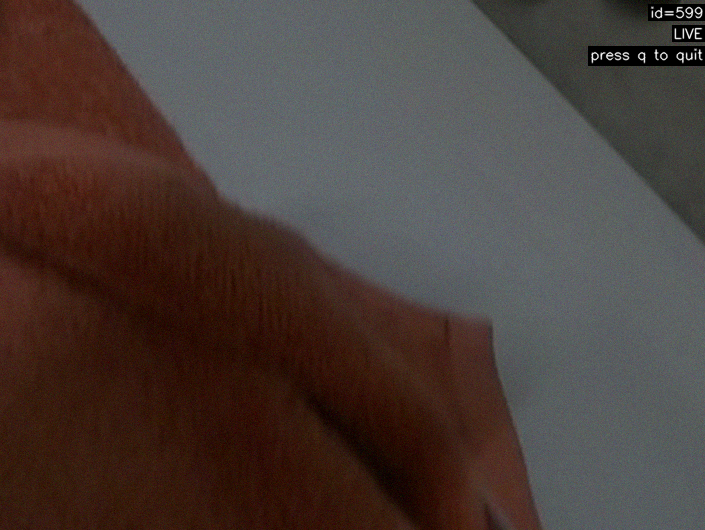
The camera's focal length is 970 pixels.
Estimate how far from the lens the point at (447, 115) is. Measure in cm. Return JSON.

{"answer_cm": 45.3}

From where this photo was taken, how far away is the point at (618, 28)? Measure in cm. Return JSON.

{"answer_cm": 53.9}

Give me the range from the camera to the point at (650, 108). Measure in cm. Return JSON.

{"answer_cm": 54.4}

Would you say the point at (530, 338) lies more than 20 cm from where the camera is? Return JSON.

{"answer": true}

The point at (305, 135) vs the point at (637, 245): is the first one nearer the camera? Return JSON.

{"answer": true}

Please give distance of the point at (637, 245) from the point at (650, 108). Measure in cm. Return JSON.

{"answer_cm": 10.5}

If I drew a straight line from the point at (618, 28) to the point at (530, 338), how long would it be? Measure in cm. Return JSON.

{"answer_cm": 25.3}

